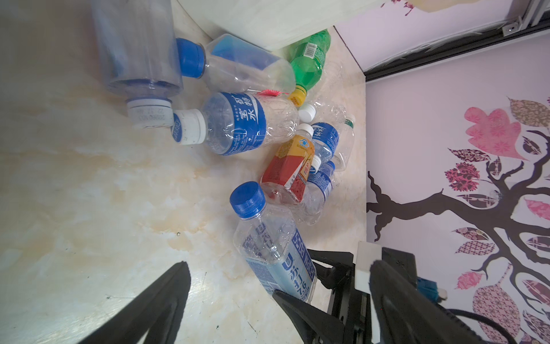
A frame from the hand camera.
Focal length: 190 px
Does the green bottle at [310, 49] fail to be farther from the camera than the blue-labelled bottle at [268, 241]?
no
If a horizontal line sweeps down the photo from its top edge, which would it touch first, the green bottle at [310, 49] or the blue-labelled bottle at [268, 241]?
the green bottle
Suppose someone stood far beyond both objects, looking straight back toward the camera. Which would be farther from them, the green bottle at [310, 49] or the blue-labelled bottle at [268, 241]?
the blue-labelled bottle
